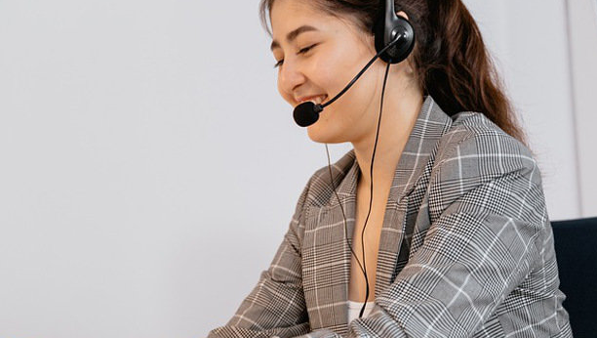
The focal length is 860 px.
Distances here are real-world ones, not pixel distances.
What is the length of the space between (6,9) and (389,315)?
3.48 feet

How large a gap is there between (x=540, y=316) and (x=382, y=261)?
0.21 meters

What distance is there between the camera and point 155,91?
1.69 m

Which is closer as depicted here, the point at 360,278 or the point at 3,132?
the point at 360,278

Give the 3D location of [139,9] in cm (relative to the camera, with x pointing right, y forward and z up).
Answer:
(-32, 170, 32)

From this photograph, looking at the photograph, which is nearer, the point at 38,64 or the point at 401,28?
the point at 401,28

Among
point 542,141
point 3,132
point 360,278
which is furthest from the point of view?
point 542,141

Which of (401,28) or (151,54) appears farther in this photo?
(151,54)

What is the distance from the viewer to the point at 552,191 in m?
1.97

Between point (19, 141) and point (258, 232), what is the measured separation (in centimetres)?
51

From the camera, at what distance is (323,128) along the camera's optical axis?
4.11ft

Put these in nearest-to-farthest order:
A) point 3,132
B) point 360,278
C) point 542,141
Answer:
point 360,278
point 3,132
point 542,141

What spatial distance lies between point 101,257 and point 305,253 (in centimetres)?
51

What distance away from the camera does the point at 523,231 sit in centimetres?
98

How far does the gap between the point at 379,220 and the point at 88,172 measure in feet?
2.11

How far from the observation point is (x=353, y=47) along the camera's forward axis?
3.98 feet

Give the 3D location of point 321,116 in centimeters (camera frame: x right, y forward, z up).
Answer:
(3, 125, 8)

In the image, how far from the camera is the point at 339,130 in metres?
1.24

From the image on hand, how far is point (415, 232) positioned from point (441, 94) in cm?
32

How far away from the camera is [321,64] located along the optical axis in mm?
1207

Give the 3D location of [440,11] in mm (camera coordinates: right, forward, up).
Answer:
(211, 1309, 235)

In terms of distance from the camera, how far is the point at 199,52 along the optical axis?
5.75 ft

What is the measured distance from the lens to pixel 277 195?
1799mm
